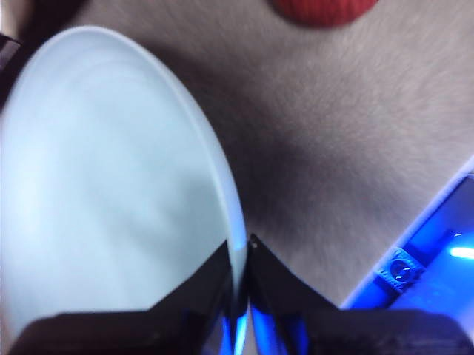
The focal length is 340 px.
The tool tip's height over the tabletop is 2.8 inches.
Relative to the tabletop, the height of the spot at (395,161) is 0.0 inches.
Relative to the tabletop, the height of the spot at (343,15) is 0.6 inches.
